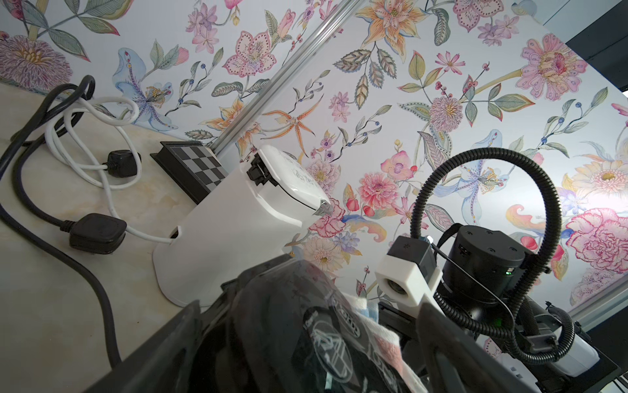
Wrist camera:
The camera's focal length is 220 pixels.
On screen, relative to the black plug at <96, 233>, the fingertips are lower.
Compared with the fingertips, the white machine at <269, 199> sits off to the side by 5.3 cm left.
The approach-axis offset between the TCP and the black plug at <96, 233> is 13.9 cm.
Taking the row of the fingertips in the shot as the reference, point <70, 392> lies below it.
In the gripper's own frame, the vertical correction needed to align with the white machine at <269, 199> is 4.8 cm down.
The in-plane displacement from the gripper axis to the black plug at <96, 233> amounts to 24.1 cm left and 6.4 cm down.
